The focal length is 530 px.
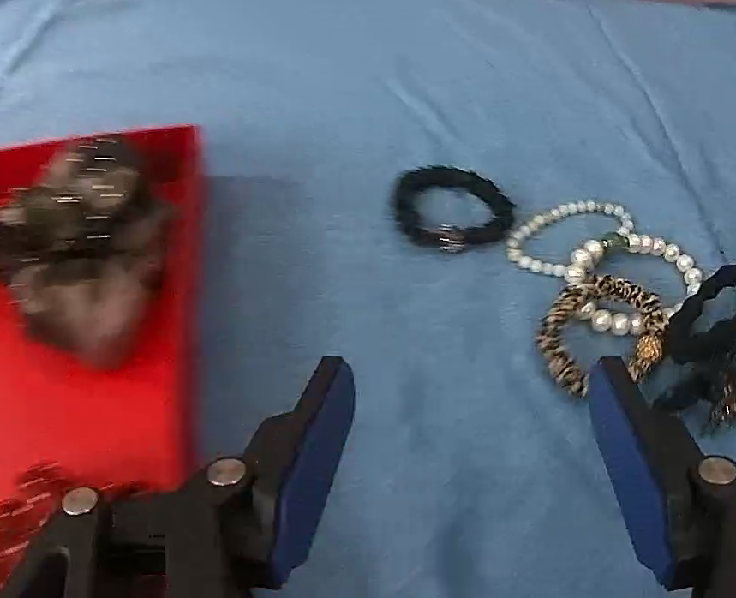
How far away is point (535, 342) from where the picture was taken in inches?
8.51

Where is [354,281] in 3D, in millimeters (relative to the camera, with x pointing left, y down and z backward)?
(6, -8, -231)

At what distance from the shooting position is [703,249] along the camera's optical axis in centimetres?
24.1

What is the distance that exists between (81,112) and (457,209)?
0.244 meters

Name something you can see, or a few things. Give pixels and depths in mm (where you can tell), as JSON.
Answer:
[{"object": "red tray", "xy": [182, 335], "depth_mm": 185}, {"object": "leopard-print band", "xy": [577, 335]}, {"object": "black bead bracelet", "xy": [450, 208]}, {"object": "pearl bracelet", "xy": [594, 249]}]

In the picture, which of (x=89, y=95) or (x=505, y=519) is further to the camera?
(x=89, y=95)

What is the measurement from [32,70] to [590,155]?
1.314ft

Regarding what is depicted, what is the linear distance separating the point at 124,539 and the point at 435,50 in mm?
337

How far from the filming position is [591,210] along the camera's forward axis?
0.255m

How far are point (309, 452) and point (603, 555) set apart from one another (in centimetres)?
13.8

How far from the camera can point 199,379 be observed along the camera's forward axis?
204 millimetres

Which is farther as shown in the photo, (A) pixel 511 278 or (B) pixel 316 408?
(A) pixel 511 278

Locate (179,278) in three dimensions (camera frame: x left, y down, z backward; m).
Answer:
(0.070, -0.006, -0.186)

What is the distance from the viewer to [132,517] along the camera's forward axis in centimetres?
7.8

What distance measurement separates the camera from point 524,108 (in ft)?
0.972

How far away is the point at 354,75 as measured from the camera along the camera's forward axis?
0.309 m

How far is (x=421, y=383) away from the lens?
206mm

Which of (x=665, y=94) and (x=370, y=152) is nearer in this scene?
(x=370, y=152)
